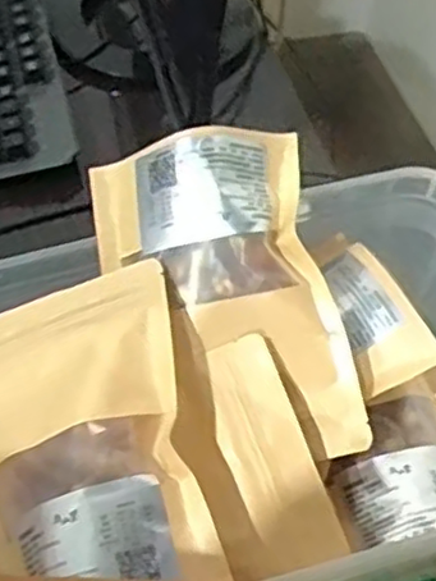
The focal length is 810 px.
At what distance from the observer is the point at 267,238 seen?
1.575 ft

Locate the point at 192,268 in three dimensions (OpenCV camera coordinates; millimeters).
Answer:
(-15, -12, 470)

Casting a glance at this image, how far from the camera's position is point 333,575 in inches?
14.74

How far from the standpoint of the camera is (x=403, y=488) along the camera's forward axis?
0.477m

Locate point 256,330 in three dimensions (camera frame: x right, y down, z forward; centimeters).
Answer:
(2.2, 2.3, 46.6)

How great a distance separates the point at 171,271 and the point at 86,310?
54 millimetres

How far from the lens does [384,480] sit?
0.481m

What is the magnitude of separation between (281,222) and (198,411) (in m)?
0.124

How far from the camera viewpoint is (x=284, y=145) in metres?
0.498

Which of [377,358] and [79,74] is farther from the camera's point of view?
[79,74]

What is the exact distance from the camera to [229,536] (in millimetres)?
421

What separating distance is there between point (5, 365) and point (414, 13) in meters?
1.095

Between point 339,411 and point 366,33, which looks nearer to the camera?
point 339,411

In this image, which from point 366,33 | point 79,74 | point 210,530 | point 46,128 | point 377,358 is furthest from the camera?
point 366,33

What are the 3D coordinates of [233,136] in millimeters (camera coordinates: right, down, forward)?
(9, -89, 493)

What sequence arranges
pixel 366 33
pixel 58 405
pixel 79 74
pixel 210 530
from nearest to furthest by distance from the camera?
pixel 210 530
pixel 58 405
pixel 79 74
pixel 366 33

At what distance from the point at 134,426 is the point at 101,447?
0.069ft

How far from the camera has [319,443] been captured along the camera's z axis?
1.503 ft

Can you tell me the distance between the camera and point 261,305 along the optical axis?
466 millimetres

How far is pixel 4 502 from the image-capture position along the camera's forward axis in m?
0.420

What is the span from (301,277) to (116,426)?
5.65 inches

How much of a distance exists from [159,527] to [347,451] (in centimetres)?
12.7

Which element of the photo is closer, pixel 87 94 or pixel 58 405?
pixel 58 405
